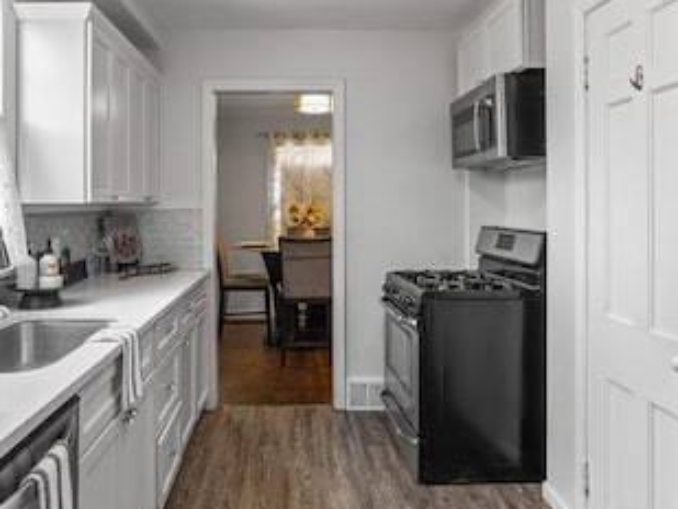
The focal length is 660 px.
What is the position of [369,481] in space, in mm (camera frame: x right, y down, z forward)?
(132, 1061, 3214)

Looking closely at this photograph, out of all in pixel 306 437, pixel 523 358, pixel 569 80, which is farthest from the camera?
pixel 306 437

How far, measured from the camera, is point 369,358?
432 centimetres

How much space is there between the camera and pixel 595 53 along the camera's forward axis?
2.50 m

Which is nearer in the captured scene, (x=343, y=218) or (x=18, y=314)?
(x=18, y=314)

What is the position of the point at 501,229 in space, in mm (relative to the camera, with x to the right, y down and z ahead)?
(908, -156, 3797)

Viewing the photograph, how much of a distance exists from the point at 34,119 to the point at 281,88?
1803mm

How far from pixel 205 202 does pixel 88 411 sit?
265cm

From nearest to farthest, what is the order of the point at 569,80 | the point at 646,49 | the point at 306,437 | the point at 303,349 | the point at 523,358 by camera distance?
the point at 646,49
the point at 569,80
the point at 523,358
the point at 306,437
the point at 303,349

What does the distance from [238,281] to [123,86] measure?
146 inches

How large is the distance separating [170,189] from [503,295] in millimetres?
2218

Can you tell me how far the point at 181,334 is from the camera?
3.13 metres

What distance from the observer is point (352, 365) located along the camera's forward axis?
4.31 m

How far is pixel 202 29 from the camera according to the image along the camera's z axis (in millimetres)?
4118

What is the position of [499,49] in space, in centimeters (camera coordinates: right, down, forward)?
(81, -106, 336)

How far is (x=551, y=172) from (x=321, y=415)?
2111mm

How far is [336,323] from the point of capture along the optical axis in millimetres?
4261

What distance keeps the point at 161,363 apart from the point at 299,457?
1.17 meters

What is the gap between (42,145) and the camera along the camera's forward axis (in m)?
2.74

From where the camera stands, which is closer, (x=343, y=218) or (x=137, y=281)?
(x=137, y=281)

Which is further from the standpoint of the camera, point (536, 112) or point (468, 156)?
point (468, 156)

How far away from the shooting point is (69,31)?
2701 mm

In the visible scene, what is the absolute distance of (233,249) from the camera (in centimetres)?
763
